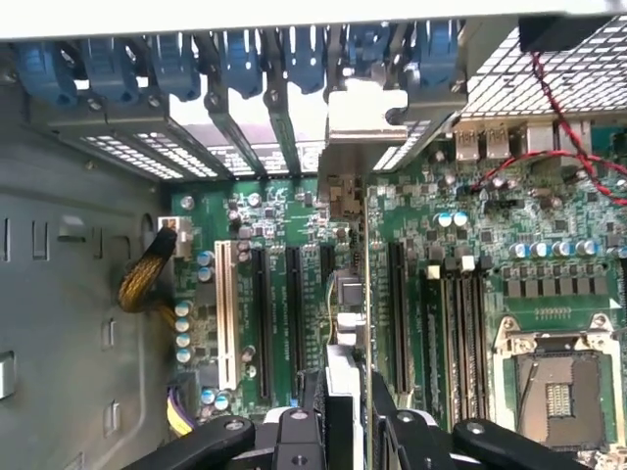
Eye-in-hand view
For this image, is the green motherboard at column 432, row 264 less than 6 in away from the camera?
nope
